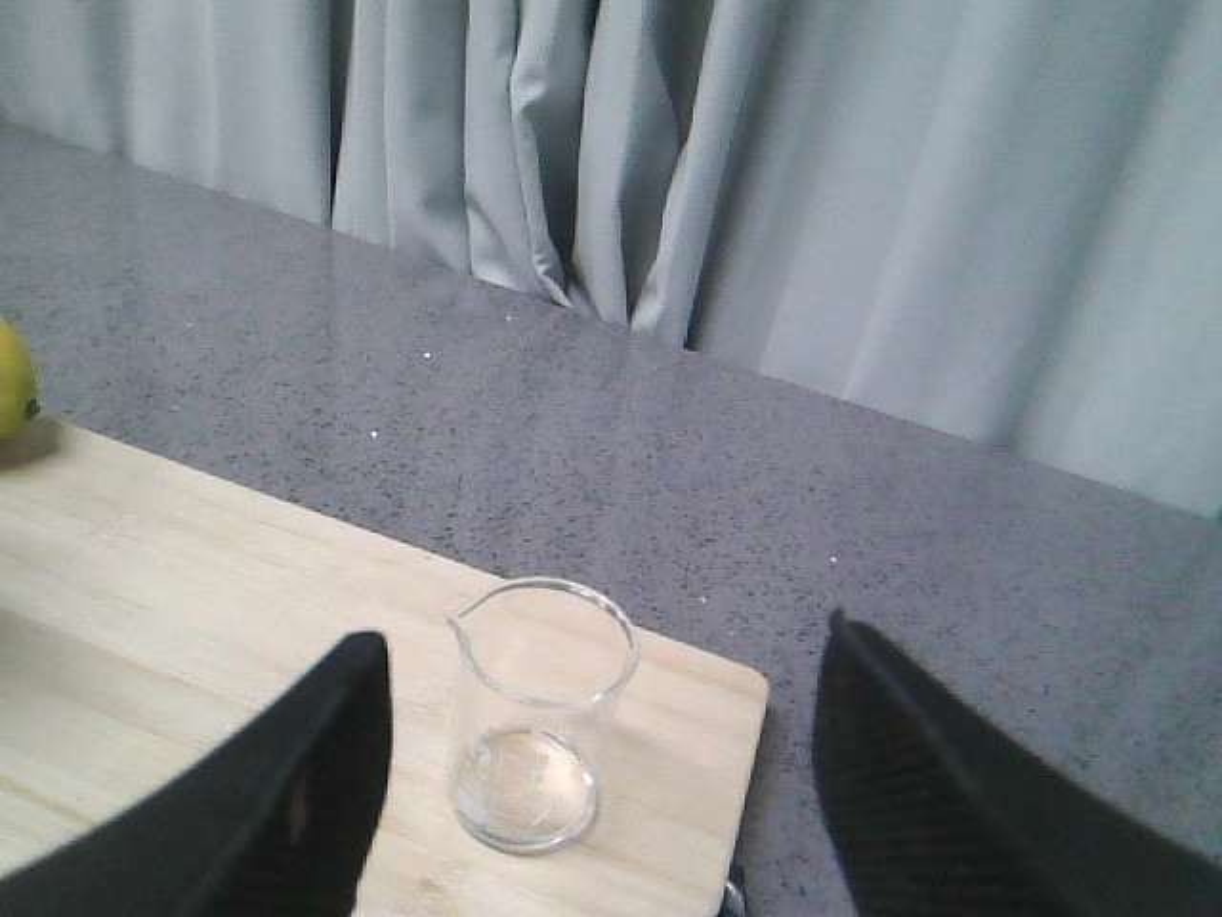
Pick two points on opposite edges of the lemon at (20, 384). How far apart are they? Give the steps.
Physical size ≈ 3.4 cm
Edge pixels: (20, 335), (20, 426)
Apparent size = 426 - 335 = 91 px
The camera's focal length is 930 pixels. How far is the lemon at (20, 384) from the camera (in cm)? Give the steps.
Depth = focal length · physical size / apparent size = 930 · 3.4 / 91 = 34.7 cm
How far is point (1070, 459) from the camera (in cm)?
59.5
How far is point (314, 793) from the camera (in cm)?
8.3
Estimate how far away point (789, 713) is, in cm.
35.1
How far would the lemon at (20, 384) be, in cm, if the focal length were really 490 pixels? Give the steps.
Depth = focal length · physical size / apparent size = 490 · 3.4 / 91 = 18.3 cm
